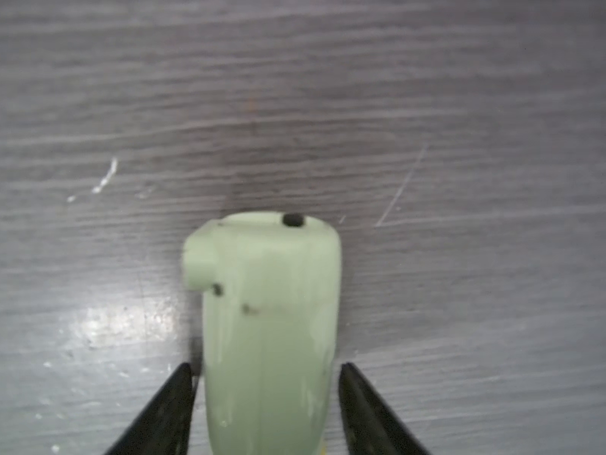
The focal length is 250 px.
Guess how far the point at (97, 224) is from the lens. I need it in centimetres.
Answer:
7.4 cm
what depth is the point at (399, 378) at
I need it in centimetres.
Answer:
11.4 cm
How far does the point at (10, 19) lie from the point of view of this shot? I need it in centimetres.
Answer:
5.7 cm
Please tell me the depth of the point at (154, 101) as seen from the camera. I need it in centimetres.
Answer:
6.8 cm
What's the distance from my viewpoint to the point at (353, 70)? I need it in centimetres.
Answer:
7.7 cm
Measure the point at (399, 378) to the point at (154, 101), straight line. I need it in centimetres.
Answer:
13.3 cm
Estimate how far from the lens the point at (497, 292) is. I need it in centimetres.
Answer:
11.0 cm
